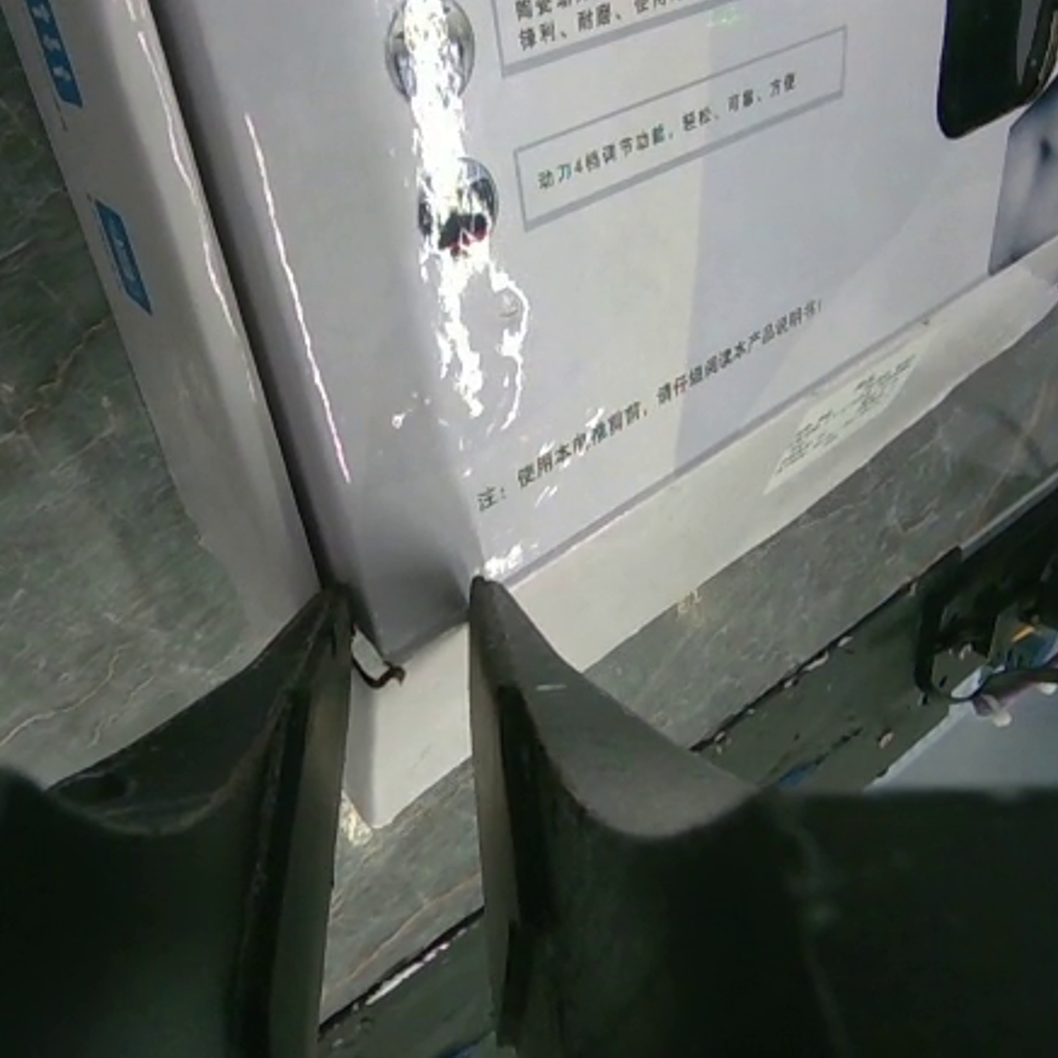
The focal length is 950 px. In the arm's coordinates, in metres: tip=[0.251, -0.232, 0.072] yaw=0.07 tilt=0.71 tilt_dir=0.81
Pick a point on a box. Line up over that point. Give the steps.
Box: pixel (621, 209)
Going straight down, the gripper lands at: (405, 599)
Error right in the image: about 0.037 m
Error up in the image: about 0.057 m
Image right, in the arm's axes = (cos(yaw), sin(yaw)) = (cos(0.07), sin(0.07)) = (0.998, 0.070)
Image up, in the arm's axes = (-sin(yaw), cos(yaw)) = (-0.070, 0.998)
Move = error right * image right + error up * image up = 0.037 * (0.998, 0.070) + 0.057 * (-0.070, 0.998) = (0.033, 0.059) m
Goal = tip + move = (0.251, -0.232) + (0.033, 0.059) = (0.284, -0.173) m
Distance to move = sqrt(0.033^2 + 0.059^2) = 0.068 m
Lined up already (within 0.02 m)? 0.068 >= 0.02, so no
